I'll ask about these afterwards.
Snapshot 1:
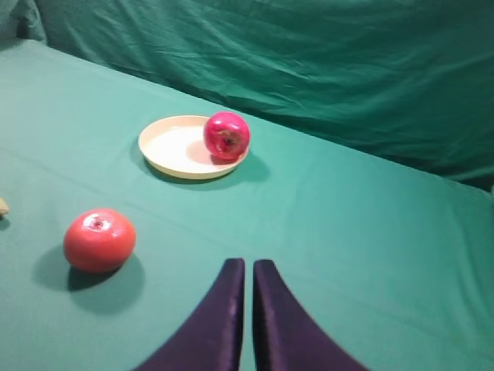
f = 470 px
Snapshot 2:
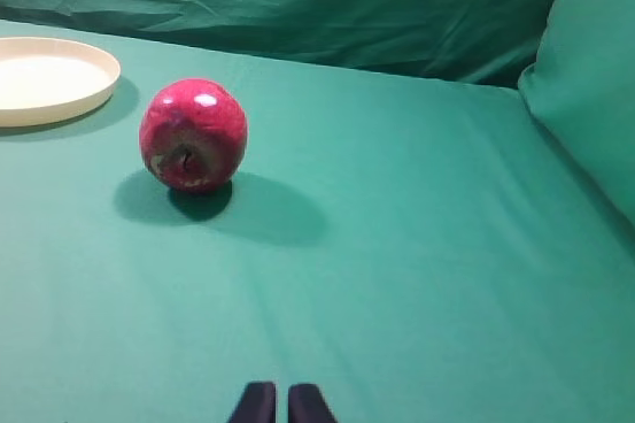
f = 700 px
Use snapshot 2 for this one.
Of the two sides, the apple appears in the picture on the left.
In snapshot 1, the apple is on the left.
